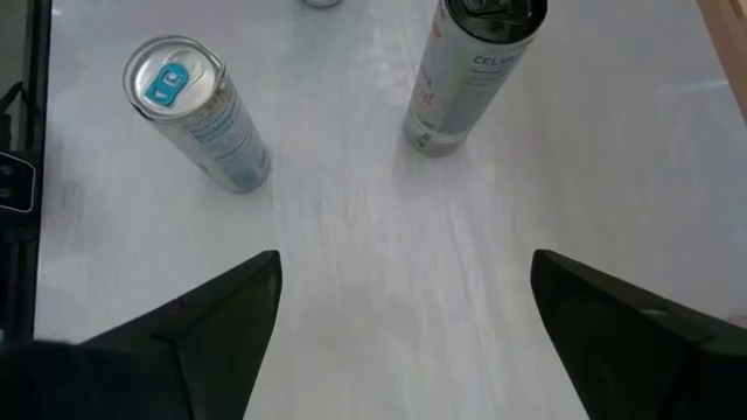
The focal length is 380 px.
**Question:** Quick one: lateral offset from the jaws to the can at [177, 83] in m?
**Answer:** 0.116 m to the left.

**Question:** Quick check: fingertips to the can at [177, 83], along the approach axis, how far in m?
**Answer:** ~0.119 m.

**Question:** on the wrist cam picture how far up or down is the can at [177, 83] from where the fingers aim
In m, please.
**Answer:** 0.049 m up.

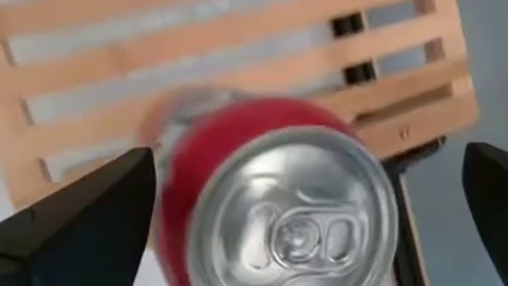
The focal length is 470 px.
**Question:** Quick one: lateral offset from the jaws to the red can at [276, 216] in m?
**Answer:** 0.008 m to the left.

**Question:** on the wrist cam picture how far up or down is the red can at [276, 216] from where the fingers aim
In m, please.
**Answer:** 0.009 m down.

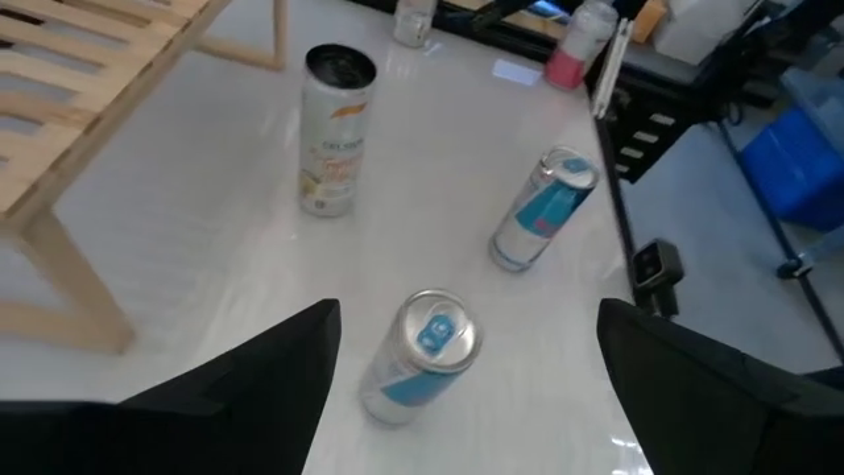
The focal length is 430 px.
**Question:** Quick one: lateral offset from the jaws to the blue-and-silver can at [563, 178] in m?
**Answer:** 0.102 m to the right.

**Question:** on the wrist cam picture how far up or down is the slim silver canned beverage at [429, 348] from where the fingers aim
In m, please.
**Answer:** 0.079 m down.

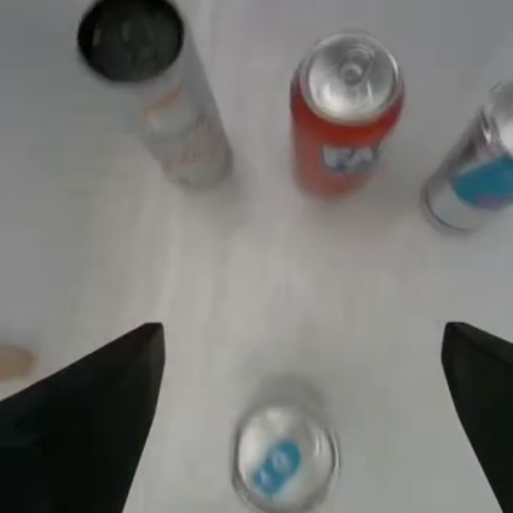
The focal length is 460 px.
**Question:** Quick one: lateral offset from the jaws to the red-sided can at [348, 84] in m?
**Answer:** 0.037 m to the right.

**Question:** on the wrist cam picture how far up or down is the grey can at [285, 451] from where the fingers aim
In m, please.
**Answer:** 0.093 m down.

